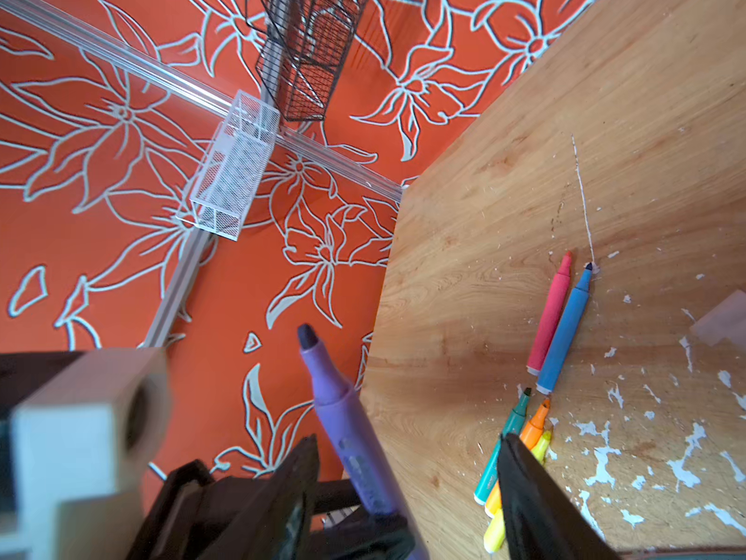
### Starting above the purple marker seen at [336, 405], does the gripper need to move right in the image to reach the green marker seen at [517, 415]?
yes

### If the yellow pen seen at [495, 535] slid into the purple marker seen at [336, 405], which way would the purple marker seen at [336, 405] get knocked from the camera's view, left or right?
left

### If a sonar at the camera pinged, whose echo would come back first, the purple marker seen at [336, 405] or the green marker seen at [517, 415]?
the purple marker

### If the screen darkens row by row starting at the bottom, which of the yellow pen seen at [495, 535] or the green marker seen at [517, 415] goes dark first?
the yellow pen

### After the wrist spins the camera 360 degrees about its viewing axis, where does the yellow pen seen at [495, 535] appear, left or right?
right

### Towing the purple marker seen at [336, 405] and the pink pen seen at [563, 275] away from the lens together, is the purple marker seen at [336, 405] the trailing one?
yes

